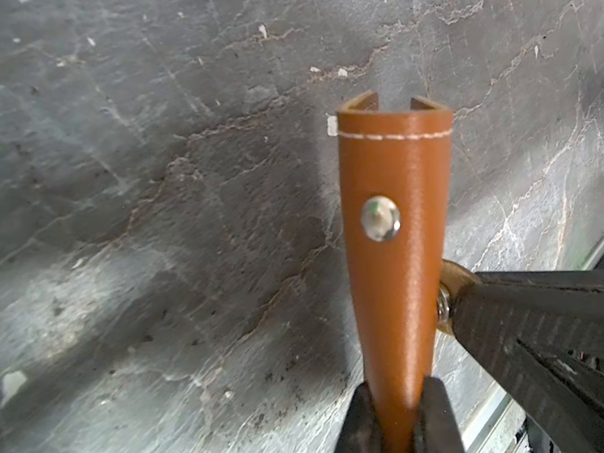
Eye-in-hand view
**Determine the distance from the point at (216, 42) to the point at (517, 243). (Unit: cm) Digits only.**
19.4

**Determine the distance from the point at (280, 316) to the point at (285, 278). (Unit: cm) Digits only.**
1.1

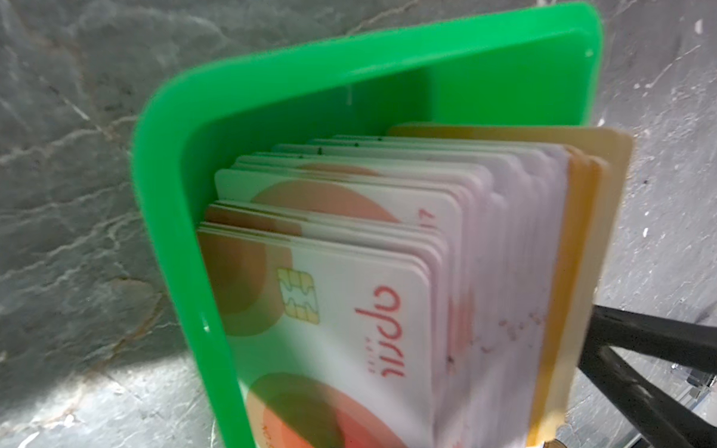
**Determine the distance from the point at (123, 391) to the point at (156, 27). (Unit: cm) Digits only.**
7.8

**Determine the distance from the point at (111, 233) to the point at (200, 419). (Unit: cm) Digits only.**
5.7

